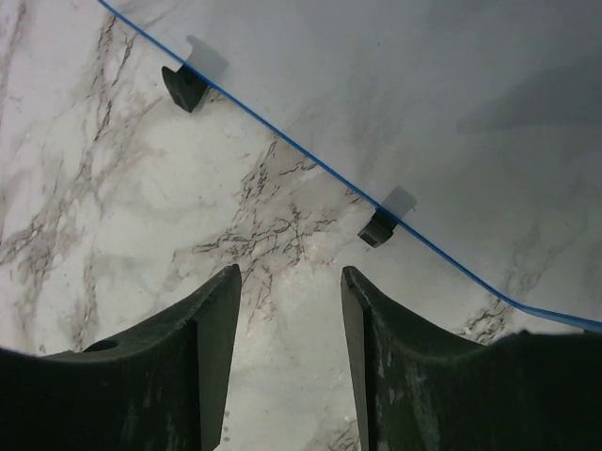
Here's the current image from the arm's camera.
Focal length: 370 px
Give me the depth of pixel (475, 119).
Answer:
Roughly 19 cm from the viewpoint.
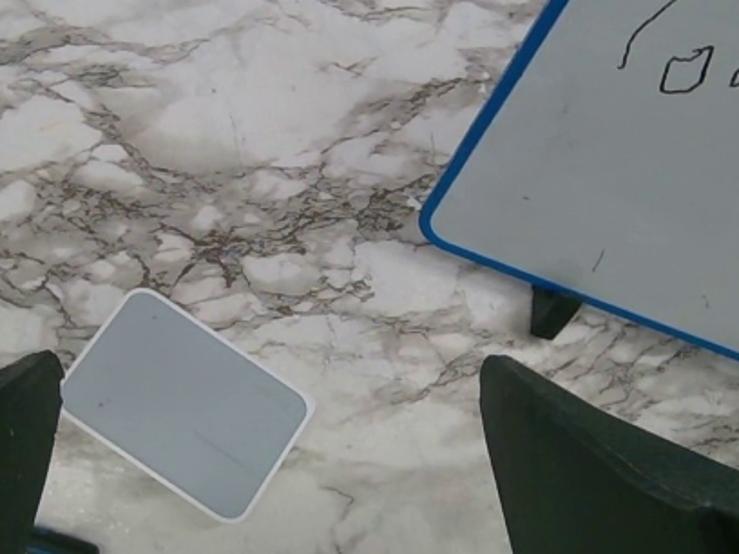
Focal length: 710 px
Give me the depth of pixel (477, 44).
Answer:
Roughly 43 cm from the viewpoint.
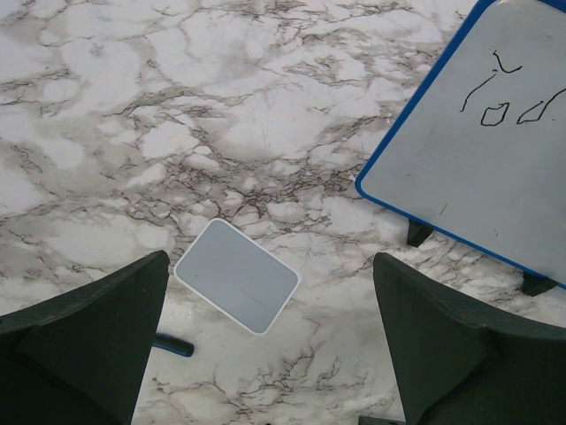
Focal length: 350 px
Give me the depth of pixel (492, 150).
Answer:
Roughly 26 cm from the viewpoint.
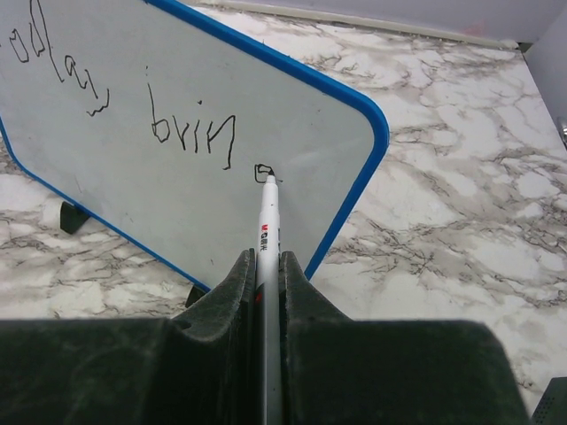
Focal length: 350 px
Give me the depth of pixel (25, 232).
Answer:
Roughly 32 cm from the viewpoint.
